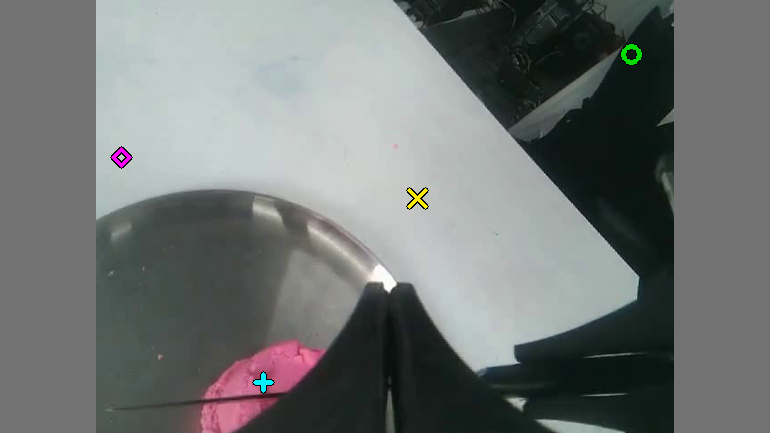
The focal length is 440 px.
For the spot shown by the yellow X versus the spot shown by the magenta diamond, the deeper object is the spot shown by the yellow X.
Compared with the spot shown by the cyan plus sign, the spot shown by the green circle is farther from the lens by 1075 mm.
